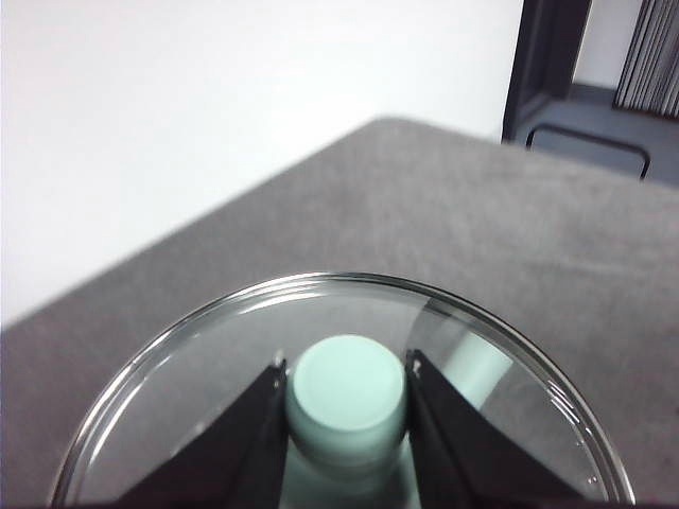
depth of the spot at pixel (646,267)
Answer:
roughly 52.2 centimeters
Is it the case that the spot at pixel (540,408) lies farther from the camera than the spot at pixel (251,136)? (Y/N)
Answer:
N
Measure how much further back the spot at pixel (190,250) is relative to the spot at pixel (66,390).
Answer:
roughly 15.0 centimeters
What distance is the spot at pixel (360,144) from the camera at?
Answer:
roughly 77.0 centimeters
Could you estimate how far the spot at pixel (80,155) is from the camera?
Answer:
roughly 46.6 centimeters
